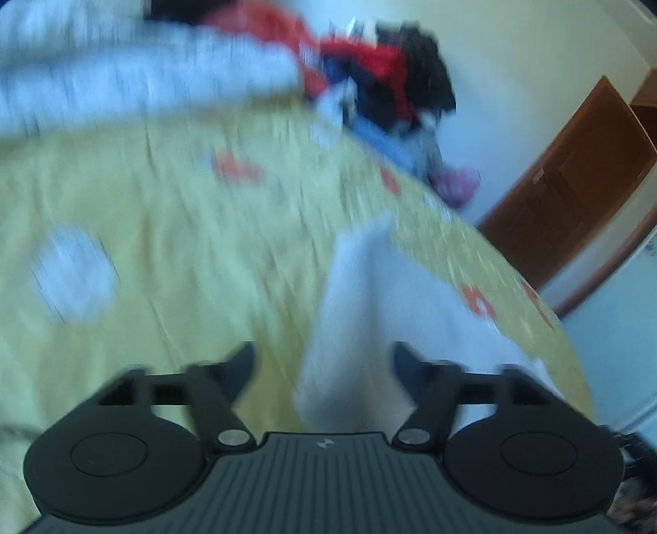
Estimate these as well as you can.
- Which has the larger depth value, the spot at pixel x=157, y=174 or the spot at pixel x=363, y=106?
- That's the spot at pixel x=363, y=106.
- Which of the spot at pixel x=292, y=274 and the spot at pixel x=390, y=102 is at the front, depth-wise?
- The spot at pixel x=292, y=274 is closest.
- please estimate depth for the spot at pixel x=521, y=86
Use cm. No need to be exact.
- The depth is 161 centimeters.
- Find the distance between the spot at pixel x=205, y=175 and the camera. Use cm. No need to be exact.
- Around 29 centimeters.
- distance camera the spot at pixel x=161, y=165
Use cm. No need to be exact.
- I'd estimate 26 centimeters.
